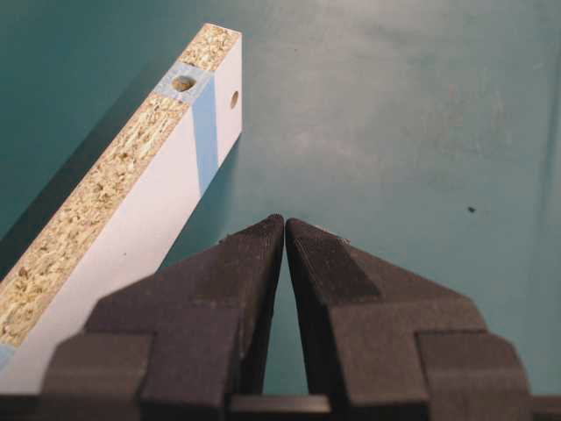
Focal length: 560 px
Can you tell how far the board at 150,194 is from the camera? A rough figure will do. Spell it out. One hundred eighty-one millimetres.
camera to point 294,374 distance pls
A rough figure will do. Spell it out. One hundred eighty-four millimetres.
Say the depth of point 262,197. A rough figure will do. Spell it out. Two hundred twenty-seven millimetres.
